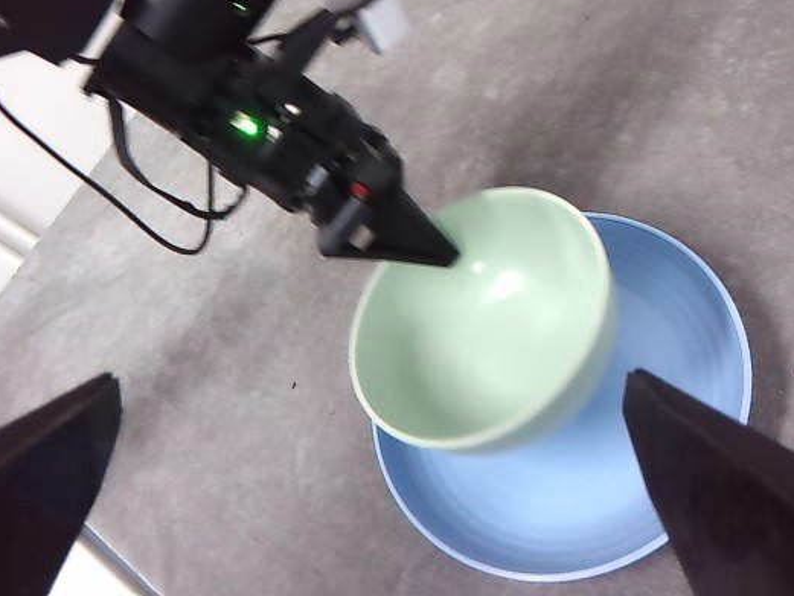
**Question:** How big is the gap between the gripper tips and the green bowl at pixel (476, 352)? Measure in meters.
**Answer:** 0.260 m

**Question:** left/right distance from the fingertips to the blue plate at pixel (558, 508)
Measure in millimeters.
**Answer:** right by 90 mm

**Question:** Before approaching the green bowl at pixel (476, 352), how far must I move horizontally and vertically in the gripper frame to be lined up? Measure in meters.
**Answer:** right by 0.056 m and down by 0.127 m

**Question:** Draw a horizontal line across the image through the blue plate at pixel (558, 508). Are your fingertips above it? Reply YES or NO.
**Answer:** YES

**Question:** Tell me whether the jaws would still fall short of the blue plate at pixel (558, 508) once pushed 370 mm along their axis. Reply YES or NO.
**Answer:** NO

